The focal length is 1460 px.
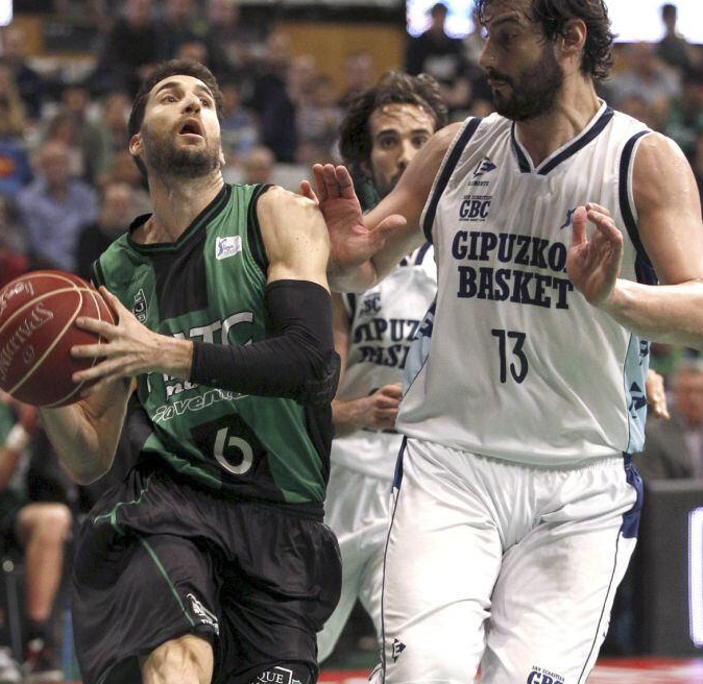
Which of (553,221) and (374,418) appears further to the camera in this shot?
(374,418)

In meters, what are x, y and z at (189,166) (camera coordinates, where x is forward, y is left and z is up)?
(3.95, 0.44, 0.48)

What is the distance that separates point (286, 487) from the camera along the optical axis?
3810 mm

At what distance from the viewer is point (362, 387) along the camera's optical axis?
17.6ft

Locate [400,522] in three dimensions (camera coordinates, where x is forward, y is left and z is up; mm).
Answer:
(3908, -130, -484)

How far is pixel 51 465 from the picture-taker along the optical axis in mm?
8075

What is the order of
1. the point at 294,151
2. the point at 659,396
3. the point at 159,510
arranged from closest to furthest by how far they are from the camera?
the point at 159,510
the point at 659,396
the point at 294,151

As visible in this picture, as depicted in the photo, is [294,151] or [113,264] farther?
[294,151]

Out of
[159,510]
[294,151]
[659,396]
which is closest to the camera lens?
[159,510]

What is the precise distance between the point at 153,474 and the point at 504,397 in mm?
953

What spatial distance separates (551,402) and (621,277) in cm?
39

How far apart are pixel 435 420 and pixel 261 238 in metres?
0.70

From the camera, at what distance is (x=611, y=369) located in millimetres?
3907

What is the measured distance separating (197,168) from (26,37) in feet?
37.1

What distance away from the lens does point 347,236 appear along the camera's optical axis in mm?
4152

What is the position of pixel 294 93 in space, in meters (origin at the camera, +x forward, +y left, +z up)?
(13.66, 0.53, 2.33)

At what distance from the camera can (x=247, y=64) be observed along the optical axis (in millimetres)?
13795

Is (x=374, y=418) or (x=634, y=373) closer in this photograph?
(x=634, y=373)

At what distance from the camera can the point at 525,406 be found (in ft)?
12.8

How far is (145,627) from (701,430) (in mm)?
6352

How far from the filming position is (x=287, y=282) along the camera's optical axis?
371 centimetres

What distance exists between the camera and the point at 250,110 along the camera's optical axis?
13382 mm

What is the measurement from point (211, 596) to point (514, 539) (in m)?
0.85
